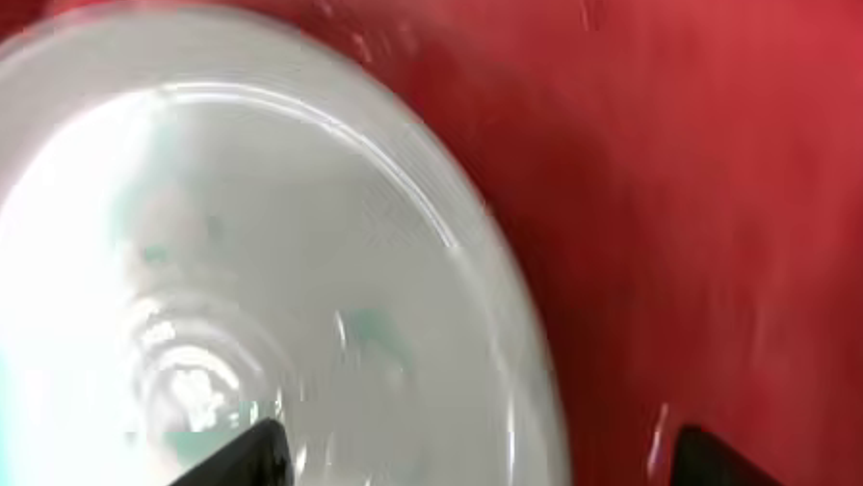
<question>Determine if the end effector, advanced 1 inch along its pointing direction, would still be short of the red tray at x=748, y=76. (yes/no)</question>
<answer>Yes</answer>
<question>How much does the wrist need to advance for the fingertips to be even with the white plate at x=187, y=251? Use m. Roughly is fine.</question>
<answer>0.06 meters ahead.</answer>
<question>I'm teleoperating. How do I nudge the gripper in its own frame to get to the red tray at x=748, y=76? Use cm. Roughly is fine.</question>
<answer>Go 5 centimeters to the right, 5 centimeters up and 5 centimeters forward.</answer>
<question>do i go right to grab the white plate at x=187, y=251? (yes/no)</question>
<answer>No</answer>
